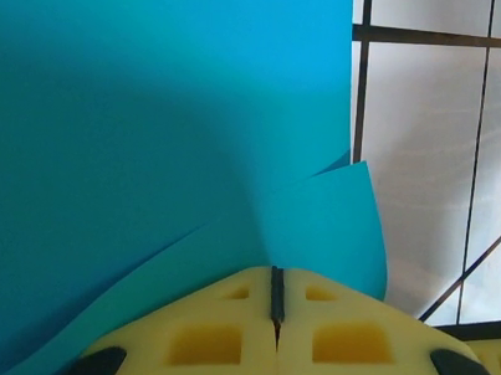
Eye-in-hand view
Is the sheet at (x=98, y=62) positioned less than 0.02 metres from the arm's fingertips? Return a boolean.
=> False
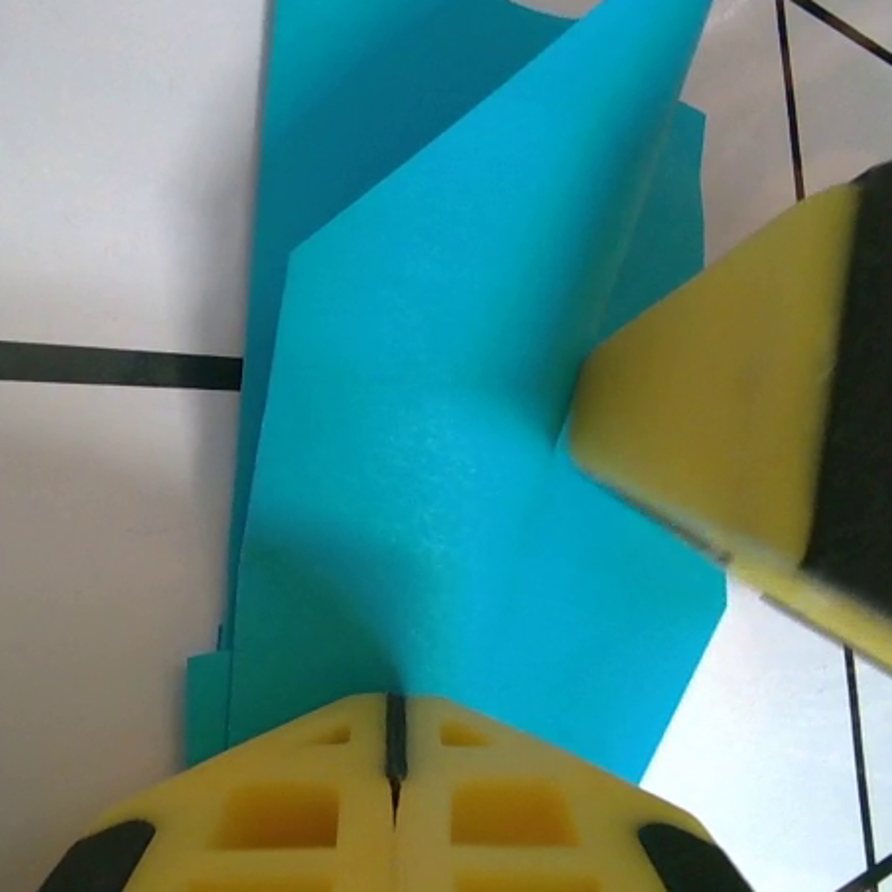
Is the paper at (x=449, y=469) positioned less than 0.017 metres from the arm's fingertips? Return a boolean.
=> False
